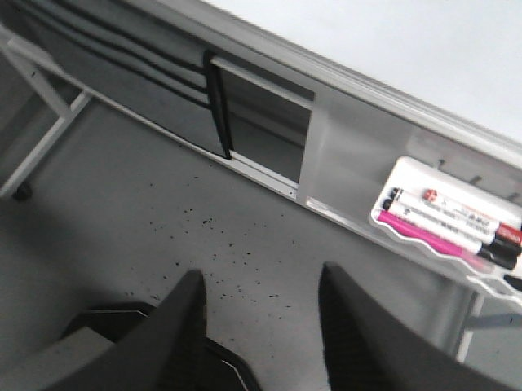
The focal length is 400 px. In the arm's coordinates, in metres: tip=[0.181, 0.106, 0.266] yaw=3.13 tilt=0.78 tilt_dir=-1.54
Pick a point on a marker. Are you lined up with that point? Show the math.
Marker: at (502, 230)
Going straight down, the gripper lands at: (283, 357)
Offset right in the image: about 0.237 m
Offset up in the image: about 0.105 m
Image right, in the arm's axes = (cos(yaw), sin(yaw)) = (cos(3.13), sin(3.13)) = (-1.000, 0.012)
Image up, in the arm's axes = (-sin(yaw), cos(yaw)) = (-0.012, -1.000)
Move = offset right * image right + offset up * image up = 0.237 * (-1.000, 0.012) + 0.105 * (-0.012, -1.000) = (-0.238, -0.102) m
New position = tip + move = (0.181, 0.106) + (-0.238, -0.102) = (-0.057, 0.004) m
Distance to move = sqrt((-0.238)^2 + (-0.102)^2) = 0.259 m
Lined up (within 0.02 m)? 0.259 >= 0.02, so no
